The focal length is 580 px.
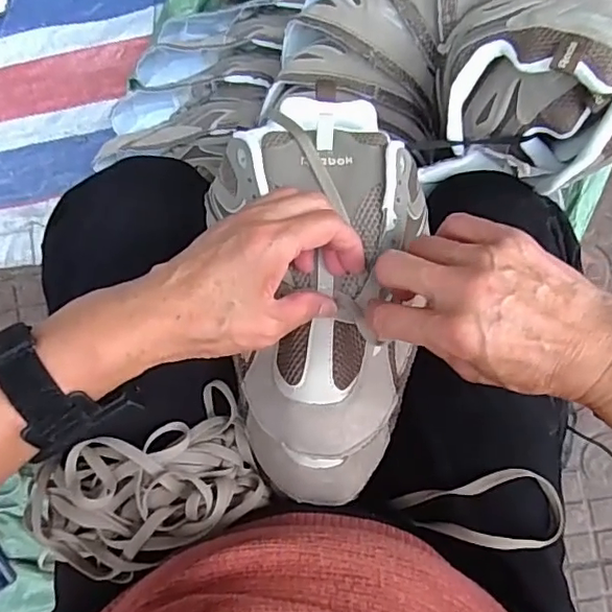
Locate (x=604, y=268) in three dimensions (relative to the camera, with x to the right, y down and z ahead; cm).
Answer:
(38.7, -4.8, 75.6)

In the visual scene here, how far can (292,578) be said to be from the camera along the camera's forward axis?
305 mm

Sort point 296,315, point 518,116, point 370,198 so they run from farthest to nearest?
1. point 518,116
2. point 370,198
3. point 296,315

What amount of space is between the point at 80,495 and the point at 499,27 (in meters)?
0.413

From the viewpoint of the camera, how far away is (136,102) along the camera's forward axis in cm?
71.3

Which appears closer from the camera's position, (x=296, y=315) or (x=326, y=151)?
(x=296, y=315)

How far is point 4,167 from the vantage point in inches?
30.87

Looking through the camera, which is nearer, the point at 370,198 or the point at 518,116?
the point at 370,198

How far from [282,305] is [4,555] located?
0.668 m

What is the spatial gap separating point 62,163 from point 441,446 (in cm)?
63.0

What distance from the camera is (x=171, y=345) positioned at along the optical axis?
0.301 m

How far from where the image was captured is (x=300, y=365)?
0.355 meters

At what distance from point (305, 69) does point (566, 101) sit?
221 millimetres

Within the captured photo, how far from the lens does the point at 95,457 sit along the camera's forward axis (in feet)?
1.286

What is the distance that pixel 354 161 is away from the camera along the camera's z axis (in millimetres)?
378

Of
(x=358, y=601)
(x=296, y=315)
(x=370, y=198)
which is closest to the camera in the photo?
(x=358, y=601)

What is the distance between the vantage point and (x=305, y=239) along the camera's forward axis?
0.319 meters

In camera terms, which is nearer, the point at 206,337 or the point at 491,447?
the point at 206,337

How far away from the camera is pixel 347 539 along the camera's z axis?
0.331m

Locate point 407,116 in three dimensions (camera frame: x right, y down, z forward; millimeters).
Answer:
(93, -172, 530)

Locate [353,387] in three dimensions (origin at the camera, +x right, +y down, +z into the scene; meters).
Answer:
(0.029, 0.050, 0.357)

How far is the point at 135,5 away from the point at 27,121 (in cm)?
21.2

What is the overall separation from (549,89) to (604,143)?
5.6cm
